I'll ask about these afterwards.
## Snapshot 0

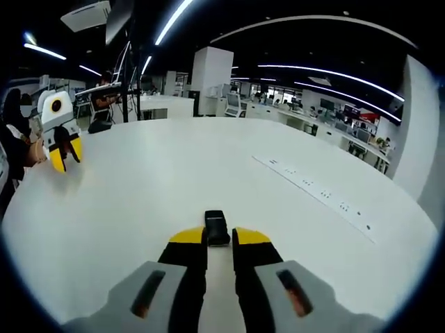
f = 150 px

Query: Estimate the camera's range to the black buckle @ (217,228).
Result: 12.8 centimetres
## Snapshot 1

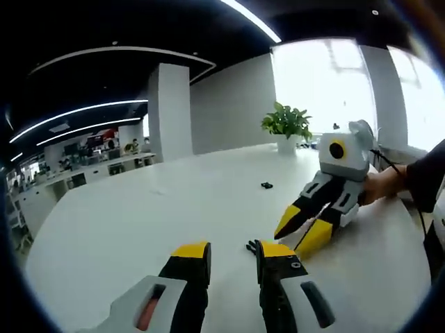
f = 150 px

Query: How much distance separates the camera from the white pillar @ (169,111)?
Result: 283.6 centimetres
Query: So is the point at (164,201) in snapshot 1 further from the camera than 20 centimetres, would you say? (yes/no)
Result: Yes
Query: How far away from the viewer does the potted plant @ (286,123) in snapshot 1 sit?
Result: 91.2 centimetres
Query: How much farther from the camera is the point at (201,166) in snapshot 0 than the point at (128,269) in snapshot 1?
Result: 12.2 centimetres
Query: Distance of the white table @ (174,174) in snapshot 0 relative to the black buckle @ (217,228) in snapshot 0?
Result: 12.1 centimetres
